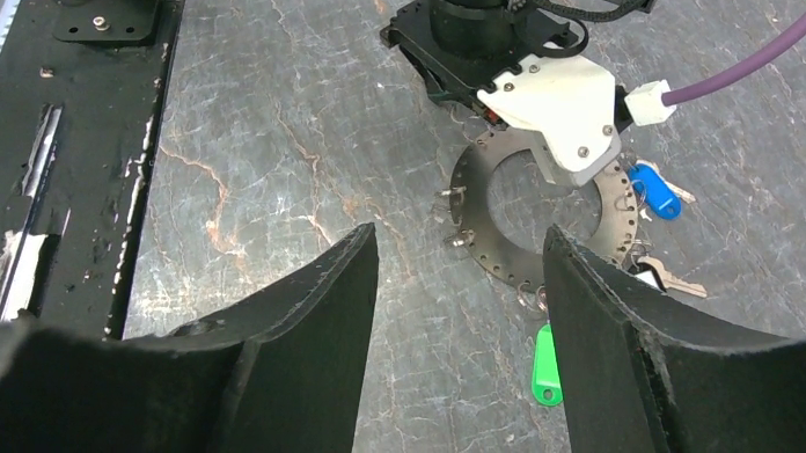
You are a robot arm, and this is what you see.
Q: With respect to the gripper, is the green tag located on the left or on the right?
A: right
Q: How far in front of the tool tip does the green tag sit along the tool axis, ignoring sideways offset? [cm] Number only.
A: 0.9
